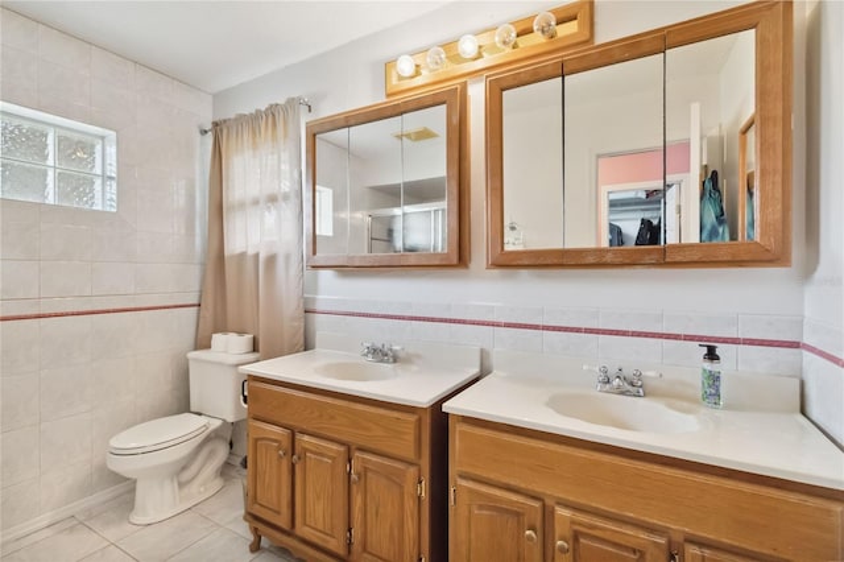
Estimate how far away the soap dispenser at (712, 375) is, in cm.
121.3
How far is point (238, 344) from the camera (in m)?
2.301
